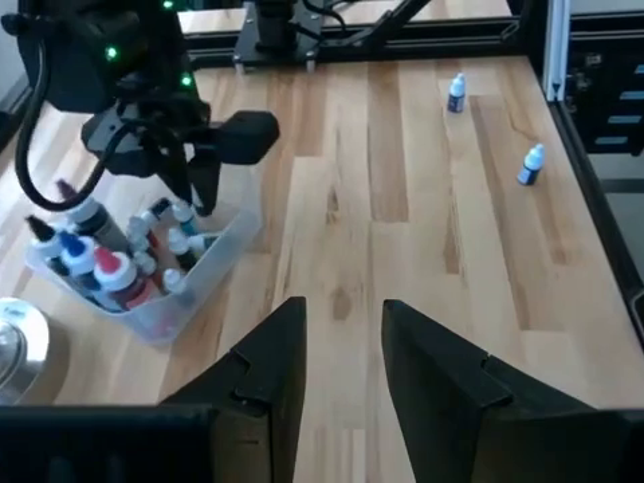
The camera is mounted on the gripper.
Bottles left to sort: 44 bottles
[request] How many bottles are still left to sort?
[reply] 44 bottles
[request] Please report the distance between the lens and the point at [349, 95]. In millimeters, please. Leave out the unit.
[reply] 615
[request] depth from camera for the tub at [195, 274]
In millimeters, please. Leave out the unit.
[reply] 395
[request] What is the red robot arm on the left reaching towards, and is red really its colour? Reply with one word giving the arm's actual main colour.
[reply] Black
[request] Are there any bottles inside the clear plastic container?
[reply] Yes, the container holds a number of bottles.
[request] How far is the point at [99, 340] away from the tub at [195, 274] (millimeters)? Leave out the unit.
[reply] 117
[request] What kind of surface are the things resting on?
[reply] A light wooden tabletop
